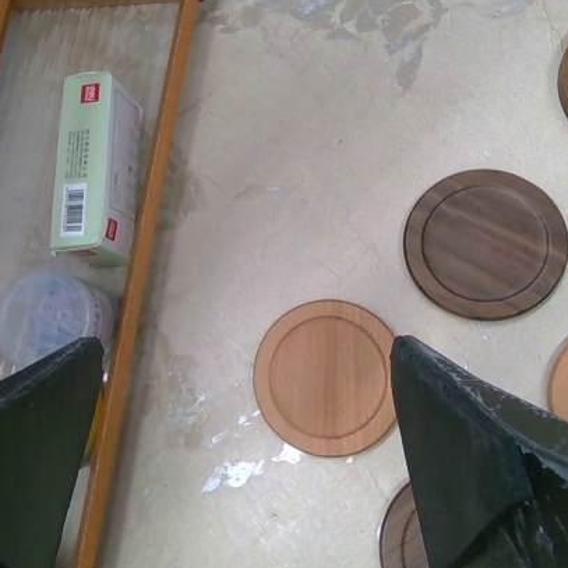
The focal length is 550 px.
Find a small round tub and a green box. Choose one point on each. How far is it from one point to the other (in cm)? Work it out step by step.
Small round tub: at (52, 317), depth ≈ 32.6 cm
Green box: at (96, 168), depth ≈ 32.6 cm
Difference across the image ≈ 9.4 cm
Depth difference = 32.6 − 32.6 = 0.0 cm
Distance = √(difference across the image² + depth difference²) = √(9.4² + 0.0²) = 9.4 cm
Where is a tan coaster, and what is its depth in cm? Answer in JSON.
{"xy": [327, 377], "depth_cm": 31.6}
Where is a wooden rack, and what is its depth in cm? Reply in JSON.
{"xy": [157, 198], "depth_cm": 34.9}
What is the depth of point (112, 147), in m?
0.33
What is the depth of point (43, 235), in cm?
39.3
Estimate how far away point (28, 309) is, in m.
0.33
